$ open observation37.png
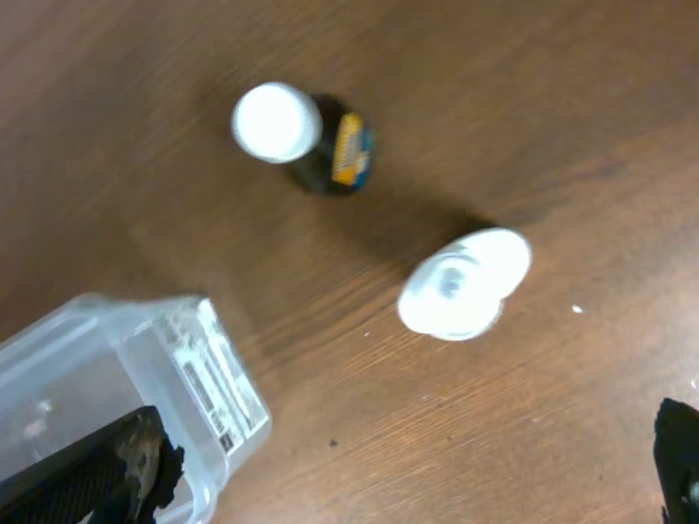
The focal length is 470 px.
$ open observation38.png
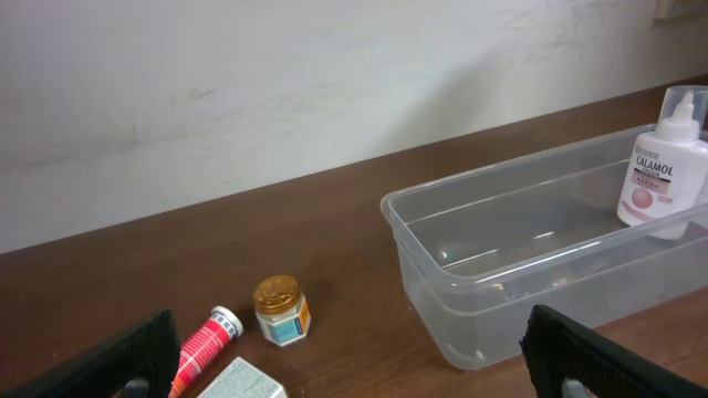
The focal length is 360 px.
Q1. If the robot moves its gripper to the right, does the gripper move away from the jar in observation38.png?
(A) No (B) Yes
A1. (B) Yes

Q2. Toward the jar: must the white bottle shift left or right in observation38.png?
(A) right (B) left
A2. (B) left

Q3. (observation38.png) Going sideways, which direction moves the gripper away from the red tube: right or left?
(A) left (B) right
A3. (B) right

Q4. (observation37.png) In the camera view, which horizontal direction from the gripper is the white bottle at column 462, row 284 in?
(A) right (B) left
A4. (A) right

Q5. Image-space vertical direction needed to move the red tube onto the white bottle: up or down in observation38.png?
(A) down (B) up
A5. (B) up

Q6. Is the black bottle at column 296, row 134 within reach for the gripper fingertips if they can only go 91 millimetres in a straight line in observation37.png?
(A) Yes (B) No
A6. (B) No

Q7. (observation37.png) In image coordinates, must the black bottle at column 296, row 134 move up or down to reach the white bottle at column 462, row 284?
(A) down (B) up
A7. (A) down

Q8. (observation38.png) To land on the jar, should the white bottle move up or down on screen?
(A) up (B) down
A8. (B) down

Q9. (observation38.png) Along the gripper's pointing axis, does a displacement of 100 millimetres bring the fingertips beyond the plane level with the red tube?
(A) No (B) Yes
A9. (A) No

